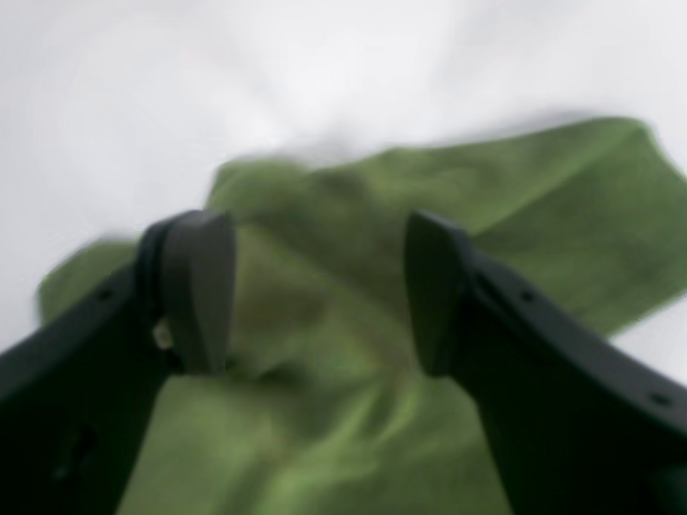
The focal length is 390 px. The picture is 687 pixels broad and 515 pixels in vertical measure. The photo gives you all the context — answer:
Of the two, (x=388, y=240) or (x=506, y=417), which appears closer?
(x=506, y=417)

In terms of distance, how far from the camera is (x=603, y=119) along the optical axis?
21.3 cm

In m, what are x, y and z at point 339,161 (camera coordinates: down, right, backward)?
(-0.056, -0.003, -0.229)

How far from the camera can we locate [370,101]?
0.234 meters

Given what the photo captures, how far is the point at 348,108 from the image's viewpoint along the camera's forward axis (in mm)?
235

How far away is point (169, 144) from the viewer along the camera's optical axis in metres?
0.247

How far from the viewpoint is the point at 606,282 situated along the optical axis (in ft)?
0.659

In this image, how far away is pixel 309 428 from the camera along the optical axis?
205 millimetres

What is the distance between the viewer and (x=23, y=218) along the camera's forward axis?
253 millimetres

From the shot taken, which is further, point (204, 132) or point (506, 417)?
point (204, 132)

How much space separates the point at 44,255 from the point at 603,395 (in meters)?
0.301

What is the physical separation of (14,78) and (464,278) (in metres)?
0.360

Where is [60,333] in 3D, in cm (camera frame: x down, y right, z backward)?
(1.3, -4.9, -6.4)

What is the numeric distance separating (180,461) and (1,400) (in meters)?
0.186

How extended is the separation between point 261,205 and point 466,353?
165mm

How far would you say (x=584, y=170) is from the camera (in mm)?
208

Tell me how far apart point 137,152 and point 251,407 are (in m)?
0.178

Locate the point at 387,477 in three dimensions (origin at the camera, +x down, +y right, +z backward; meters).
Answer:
(0.109, 0.021, -0.196)

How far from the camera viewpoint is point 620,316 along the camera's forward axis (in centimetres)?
19.6

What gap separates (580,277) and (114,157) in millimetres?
285
